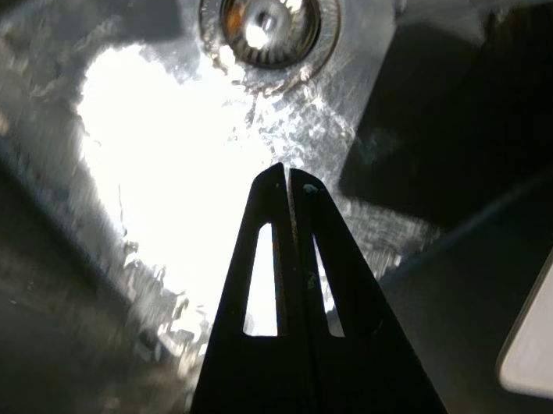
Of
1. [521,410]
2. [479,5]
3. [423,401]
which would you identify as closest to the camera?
[423,401]

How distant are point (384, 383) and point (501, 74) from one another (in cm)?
46.2

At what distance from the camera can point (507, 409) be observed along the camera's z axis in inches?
13.83

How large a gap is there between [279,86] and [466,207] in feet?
0.721

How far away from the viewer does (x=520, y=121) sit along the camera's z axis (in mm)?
486

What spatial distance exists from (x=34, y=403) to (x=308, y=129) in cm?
29.1

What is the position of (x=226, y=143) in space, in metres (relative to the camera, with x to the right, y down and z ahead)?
(-0.042, -0.053, 0.423)

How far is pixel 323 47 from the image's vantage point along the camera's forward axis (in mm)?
422

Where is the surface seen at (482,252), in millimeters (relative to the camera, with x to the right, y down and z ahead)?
(189, 42, 476)

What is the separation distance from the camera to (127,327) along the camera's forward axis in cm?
44.4

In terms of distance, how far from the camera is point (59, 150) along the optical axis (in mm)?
387

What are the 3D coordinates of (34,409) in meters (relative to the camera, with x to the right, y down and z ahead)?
(-0.138, 0.117, 0.283)

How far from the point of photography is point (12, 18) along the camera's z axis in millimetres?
351

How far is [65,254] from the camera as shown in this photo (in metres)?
0.410

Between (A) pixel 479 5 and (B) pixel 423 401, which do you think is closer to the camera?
(B) pixel 423 401

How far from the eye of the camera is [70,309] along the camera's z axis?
38.2 cm

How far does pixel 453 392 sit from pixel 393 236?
0.156 meters

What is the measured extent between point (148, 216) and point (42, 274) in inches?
3.77

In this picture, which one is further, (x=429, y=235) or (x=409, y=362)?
(x=429, y=235)

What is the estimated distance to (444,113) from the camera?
47.0 centimetres

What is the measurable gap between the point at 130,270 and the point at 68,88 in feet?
0.520

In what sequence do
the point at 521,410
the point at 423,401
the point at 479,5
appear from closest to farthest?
the point at 423,401, the point at 521,410, the point at 479,5
